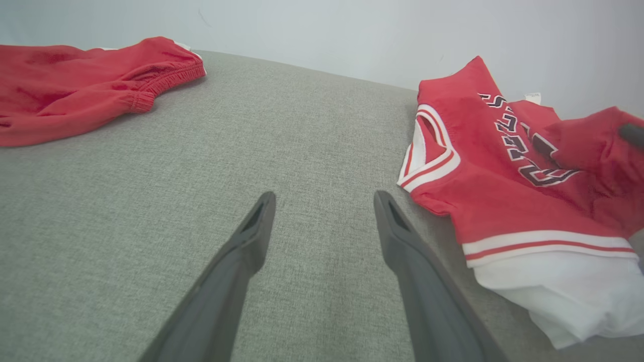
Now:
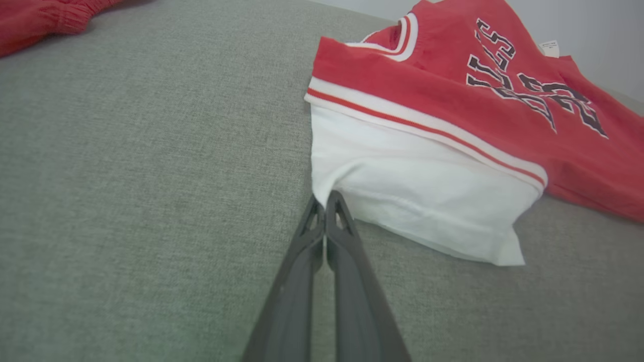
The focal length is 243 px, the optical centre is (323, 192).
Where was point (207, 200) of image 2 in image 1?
hidden
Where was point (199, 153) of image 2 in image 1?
[232, 216]
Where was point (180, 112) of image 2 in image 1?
[220, 182]
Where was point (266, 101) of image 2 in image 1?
[286, 172]
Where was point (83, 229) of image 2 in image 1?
[144, 274]
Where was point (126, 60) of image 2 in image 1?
[181, 137]
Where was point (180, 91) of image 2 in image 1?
[220, 164]
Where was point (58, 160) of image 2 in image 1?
[128, 218]
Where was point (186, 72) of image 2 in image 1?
[225, 147]
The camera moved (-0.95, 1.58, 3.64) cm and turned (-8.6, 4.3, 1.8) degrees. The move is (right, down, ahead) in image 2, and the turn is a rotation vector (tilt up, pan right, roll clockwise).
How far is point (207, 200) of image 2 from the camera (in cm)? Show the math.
In image 1: hidden, so can't triangulate
Estimated depth ~ 12.3 cm
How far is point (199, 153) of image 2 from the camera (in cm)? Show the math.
In image 1: (232, 216)
Lens distortion: small
With the camera's turn undone = (232, 216) rotated by (8.6, -4.3, -1.8) degrees = (211, 183)
Parallax in y = 183 - 153 = 30 px
Pixels from centre = 183 - 192 = -9 px
Depth = (focal length * move down - pixels from centre * move ahead) / parallax = (243 * 1.58 - (-9) * 3.64) / 30 = (383.94 - (-32.76)) / 30 = 416.7 / 30 = 13.9 cm
